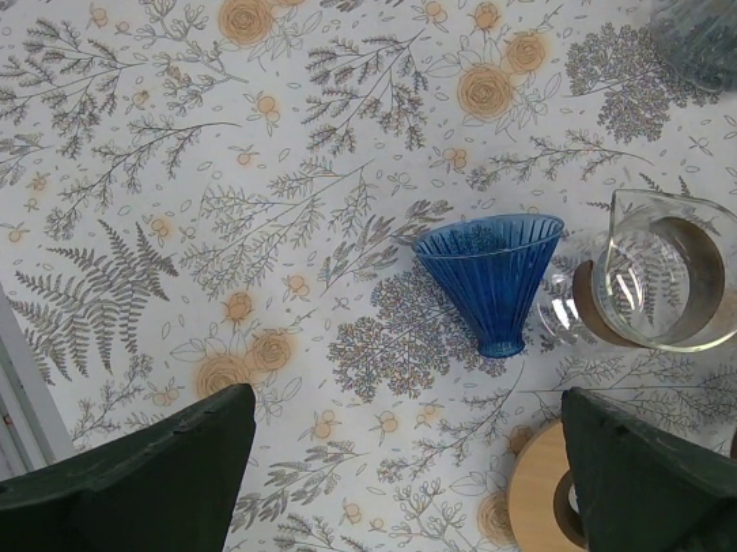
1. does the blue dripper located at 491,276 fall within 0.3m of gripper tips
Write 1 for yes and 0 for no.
1
